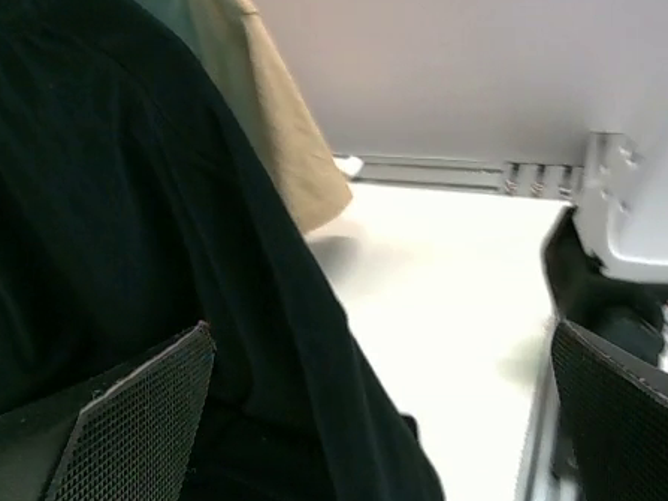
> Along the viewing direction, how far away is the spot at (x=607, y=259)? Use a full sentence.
The scene depth at the spot at (x=607, y=259) is 325 mm.
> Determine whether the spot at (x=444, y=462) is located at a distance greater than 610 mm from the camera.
No
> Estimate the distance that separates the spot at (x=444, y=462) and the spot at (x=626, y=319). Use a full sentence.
The spot at (x=444, y=462) and the spot at (x=626, y=319) are 179 mm apart.
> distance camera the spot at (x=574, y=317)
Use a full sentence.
The camera is separated from the spot at (x=574, y=317) by 352 mm.
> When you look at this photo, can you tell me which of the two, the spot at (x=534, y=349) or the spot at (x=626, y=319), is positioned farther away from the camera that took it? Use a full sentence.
Of the spot at (x=534, y=349) and the spot at (x=626, y=319), the more remote from the camera is the spot at (x=534, y=349).
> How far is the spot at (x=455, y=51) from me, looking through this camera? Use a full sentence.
In this image, the depth of the spot at (x=455, y=51) is roughly 639 mm.
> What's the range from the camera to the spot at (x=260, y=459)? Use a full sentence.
From where the picture was taken, the spot at (x=260, y=459) is about 452 mm away.
